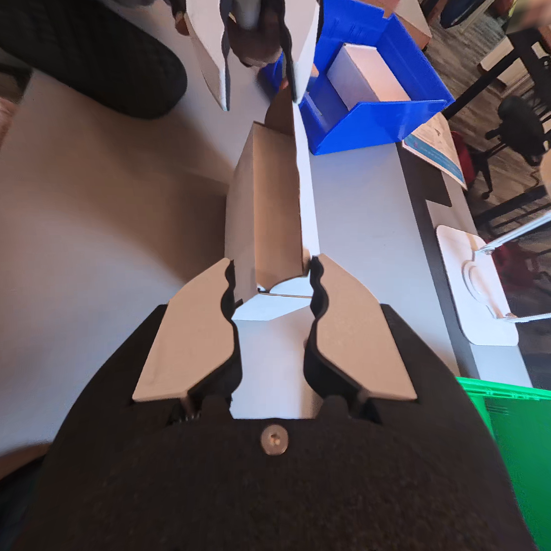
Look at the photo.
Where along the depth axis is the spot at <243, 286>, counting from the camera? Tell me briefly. Around 7.0 inches.
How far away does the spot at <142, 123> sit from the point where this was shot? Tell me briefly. Around 10.8 inches.
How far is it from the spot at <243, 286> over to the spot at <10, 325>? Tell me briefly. Looks like 7.0 inches.
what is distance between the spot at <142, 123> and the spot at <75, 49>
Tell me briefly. 3.5 inches
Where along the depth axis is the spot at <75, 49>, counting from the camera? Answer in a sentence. I'd estimate 9.8 inches.
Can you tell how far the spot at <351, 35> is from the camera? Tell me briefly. Around 17.1 inches.
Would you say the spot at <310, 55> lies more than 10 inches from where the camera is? No
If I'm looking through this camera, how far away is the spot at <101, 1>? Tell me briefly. Around 12.0 inches.
